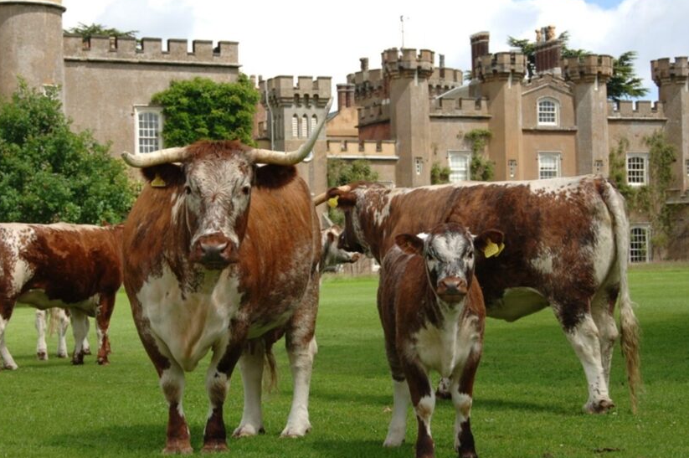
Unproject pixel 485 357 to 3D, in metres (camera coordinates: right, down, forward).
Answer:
(2.05, 1.87, 16.97)

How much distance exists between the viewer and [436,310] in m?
8.57

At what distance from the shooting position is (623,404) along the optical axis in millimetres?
11689

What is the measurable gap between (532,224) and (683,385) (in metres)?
2.83

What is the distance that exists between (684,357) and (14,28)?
44742mm

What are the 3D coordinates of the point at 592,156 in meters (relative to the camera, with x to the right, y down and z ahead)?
(15.80, -4.65, 74.82)

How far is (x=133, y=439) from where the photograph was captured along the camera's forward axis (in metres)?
10.1

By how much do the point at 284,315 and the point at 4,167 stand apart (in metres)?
36.2

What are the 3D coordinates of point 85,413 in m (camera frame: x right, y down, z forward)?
(-2.62, 1.87, 11.82)

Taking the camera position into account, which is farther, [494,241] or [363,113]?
[363,113]

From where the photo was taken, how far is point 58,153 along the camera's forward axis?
44.8m

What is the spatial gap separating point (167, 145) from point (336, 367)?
44.0 meters

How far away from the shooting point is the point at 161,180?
9.12 m

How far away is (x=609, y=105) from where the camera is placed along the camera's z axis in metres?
76.9

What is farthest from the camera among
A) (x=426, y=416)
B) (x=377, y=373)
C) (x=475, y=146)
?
(x=475, y=146)

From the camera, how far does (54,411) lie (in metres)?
12.0

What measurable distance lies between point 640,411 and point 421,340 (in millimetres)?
3481

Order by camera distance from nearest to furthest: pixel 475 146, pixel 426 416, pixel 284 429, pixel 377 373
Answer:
1. pixel 426 416
2. pixel 284 429
3. pixel 377 373
4. pixel 475 146

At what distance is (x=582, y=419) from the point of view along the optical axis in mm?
10867

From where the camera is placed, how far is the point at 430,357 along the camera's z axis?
8.67m

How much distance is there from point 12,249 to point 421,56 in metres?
54.2

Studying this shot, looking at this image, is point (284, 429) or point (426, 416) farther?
point (284, 429)

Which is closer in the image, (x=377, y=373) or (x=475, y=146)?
(x=377, y=373)
